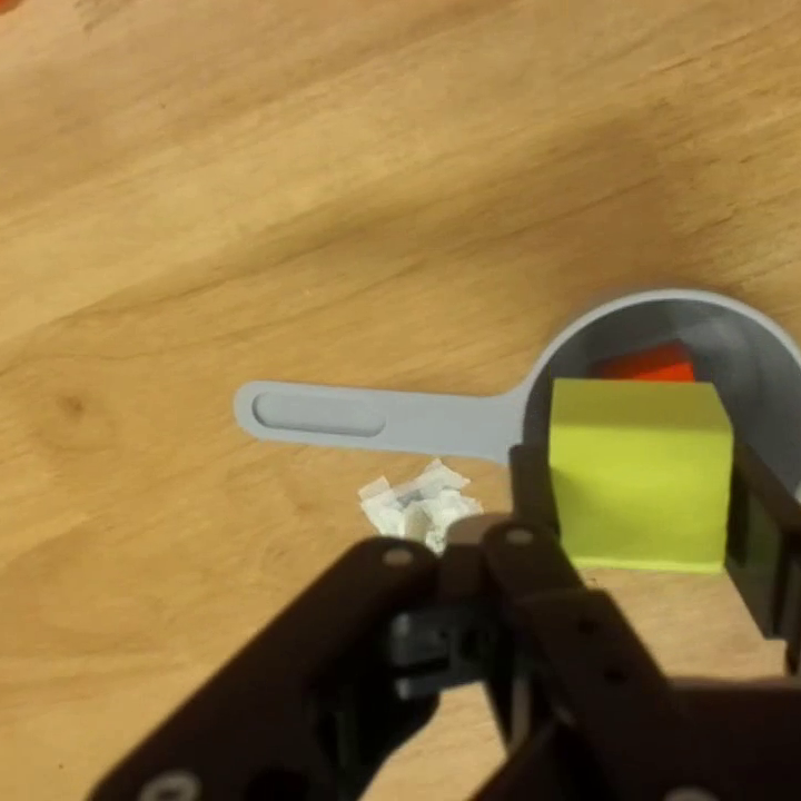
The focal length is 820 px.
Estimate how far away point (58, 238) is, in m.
0.289
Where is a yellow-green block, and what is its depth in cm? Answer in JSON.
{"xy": [640, 432], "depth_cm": 15.4}
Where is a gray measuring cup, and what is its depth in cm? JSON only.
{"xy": [472, 426], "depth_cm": 23.5}
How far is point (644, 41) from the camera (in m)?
0.250
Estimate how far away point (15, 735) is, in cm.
37.1
